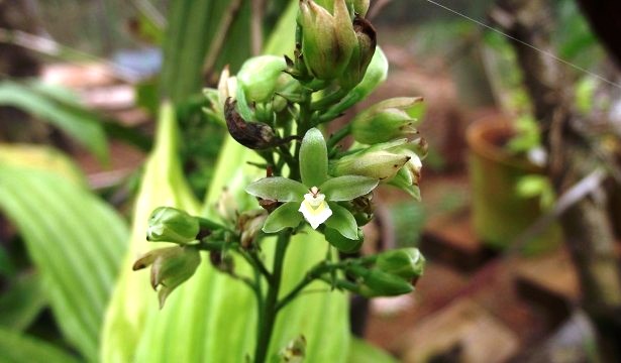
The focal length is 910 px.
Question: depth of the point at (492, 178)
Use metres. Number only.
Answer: 1.75

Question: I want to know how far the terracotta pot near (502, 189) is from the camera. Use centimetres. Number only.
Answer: 174

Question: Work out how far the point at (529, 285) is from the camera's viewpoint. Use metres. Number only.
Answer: 1.64

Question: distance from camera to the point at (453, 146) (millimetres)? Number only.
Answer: 2490

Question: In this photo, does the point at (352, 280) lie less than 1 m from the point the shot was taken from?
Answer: yes

